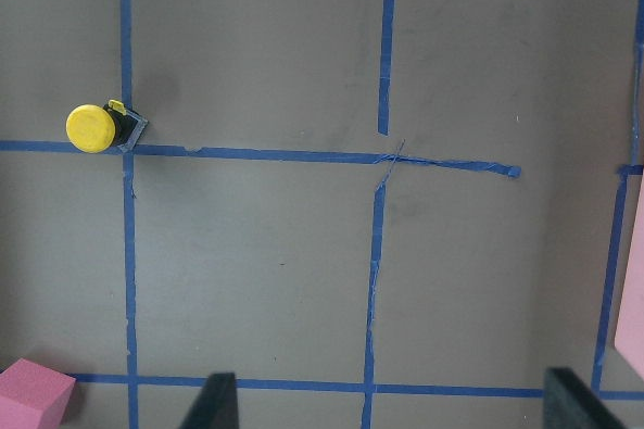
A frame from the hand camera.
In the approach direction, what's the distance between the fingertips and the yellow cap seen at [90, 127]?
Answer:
About 24.8 cm.
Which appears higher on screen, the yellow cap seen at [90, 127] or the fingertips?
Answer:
The yellow cap seen at [90, 127].
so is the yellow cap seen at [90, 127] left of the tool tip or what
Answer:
Yes.
